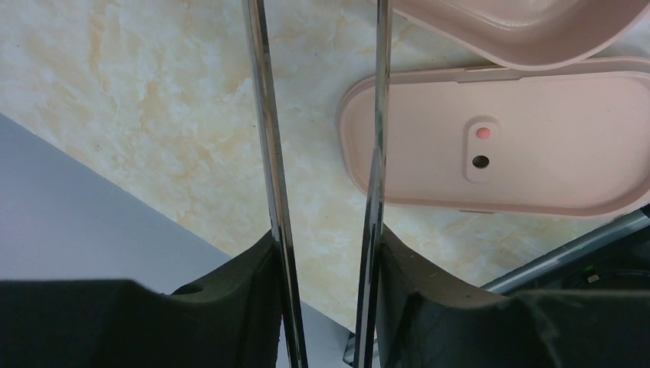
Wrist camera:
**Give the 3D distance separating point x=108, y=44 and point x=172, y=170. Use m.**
0.114 m

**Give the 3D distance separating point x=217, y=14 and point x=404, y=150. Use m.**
0.153 m

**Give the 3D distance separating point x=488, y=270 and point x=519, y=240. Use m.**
0.041 m

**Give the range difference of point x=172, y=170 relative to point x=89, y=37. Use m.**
0.062 m

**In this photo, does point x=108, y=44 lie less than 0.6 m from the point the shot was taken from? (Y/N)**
Y

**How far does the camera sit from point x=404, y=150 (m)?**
0.231 m

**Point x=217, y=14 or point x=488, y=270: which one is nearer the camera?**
Point x=217, y=14

